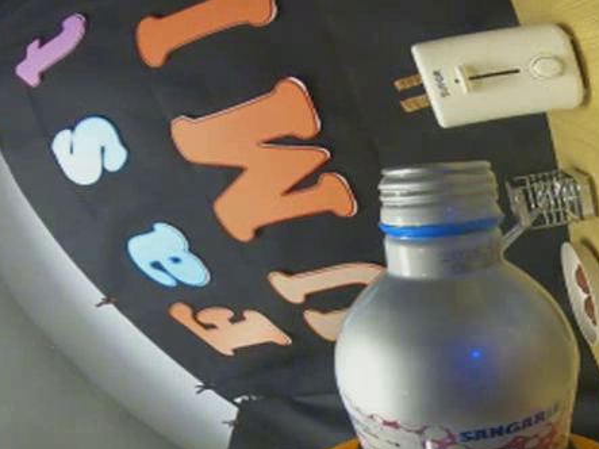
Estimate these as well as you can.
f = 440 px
What's the distance to the point at [160, 148] from the camera position?
A. 2144mm
B. 977mm
C. 445mm
B.
i need the depth for the point at [495, 369]
A. 84mm
B. 42mm
A.
The point at [565, 84] vs the open bottle at [457, 365], which is nearer the lens?
A. the point at [565, 84]
B. the open bottle at [457, 365]
B.
